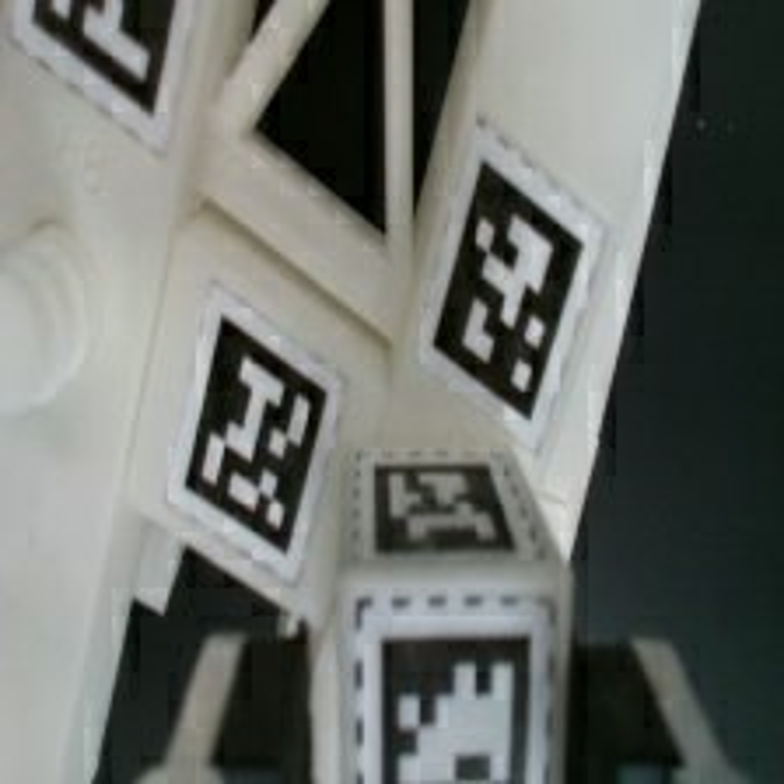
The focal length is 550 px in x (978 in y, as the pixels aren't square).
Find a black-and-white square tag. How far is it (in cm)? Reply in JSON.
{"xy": [257, 435], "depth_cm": 10.1}
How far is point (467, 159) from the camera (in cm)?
9.4
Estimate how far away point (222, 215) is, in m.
0.10
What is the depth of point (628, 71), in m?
0.09
